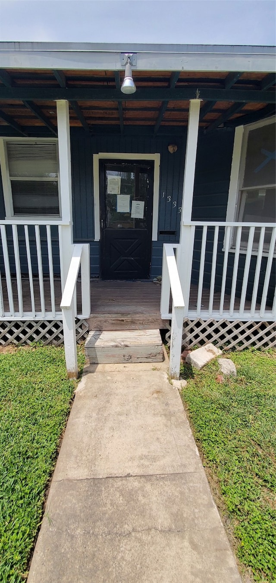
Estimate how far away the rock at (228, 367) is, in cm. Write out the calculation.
Opposite edges: (218, 367), (235, 367)
Actual size ≈ 16.7 cm
Apparent size = 235 - 218 = 17 px
Focal length ≈ 280 px
Depth = focal length * actual size / apparent size = 280 * 16.7 / 17 = 275.1 cm
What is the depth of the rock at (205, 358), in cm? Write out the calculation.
Opposite edges: (190, 364), (215, 346)
Actual size ≈ 32.2 cm
Apparent size = sqrt((215 - 190)^2 + (364 - 346)^2) = 31 px
Depth = focal length * actual size / apparent size = 280 * 32.2 / 31 = 290.8 cm
